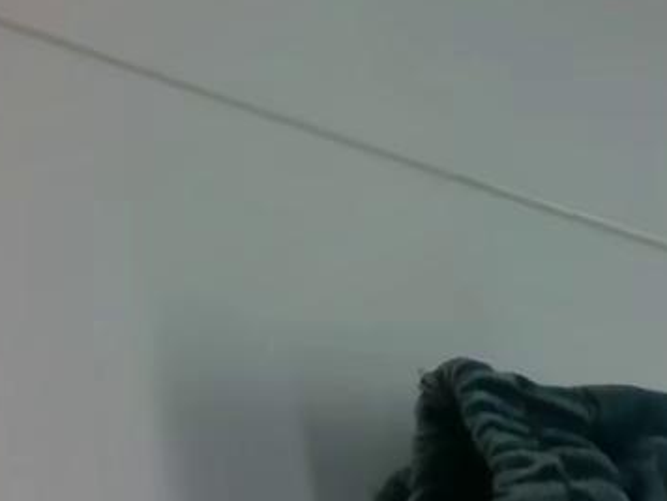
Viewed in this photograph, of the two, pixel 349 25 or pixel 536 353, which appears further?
pixel 349 25

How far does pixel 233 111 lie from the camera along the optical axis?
1.083 feet

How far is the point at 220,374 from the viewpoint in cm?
26.0

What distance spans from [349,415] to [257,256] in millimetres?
50

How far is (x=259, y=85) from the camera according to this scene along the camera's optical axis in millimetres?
345

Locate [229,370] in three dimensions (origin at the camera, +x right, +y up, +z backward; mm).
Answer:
(-24, -28, -262)

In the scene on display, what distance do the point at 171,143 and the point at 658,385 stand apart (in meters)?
0.16

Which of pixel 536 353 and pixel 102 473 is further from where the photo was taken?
pixel 536 353

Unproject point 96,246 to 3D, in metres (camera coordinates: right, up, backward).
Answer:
(-0.056, 0.001, -0.269)

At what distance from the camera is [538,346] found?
32.6cm

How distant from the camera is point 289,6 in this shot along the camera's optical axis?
38.6cm

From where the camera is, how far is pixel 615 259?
14.86 inches

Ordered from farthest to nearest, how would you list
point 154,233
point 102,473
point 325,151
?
point 325,151
point 154,233
point 102,473

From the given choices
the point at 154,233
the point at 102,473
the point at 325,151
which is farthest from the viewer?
the point at 325,151

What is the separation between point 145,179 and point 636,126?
0.764 ft

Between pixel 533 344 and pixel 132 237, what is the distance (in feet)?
0.39

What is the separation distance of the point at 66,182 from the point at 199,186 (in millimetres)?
37

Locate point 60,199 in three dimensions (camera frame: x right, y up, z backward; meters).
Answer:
(-0.065, 0.012, -0.273)

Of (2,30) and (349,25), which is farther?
(349,25)

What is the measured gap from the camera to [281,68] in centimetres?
35.7

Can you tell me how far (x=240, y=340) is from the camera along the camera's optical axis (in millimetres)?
271

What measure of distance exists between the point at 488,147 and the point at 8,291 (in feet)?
0.63

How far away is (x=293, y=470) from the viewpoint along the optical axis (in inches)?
9.92
